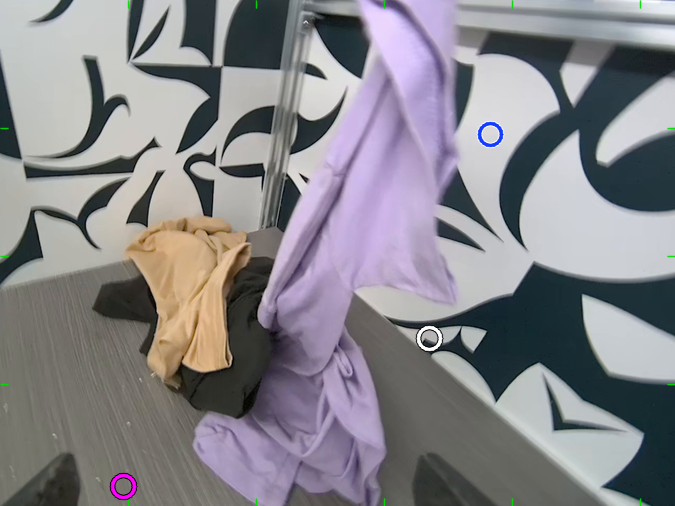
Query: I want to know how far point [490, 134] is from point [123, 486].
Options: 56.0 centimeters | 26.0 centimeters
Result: 56.0 centimeters
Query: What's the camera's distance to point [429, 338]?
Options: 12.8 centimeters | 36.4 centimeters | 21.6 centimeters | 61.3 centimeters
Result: 61.3 centimeters
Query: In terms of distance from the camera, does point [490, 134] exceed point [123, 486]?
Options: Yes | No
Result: Yes
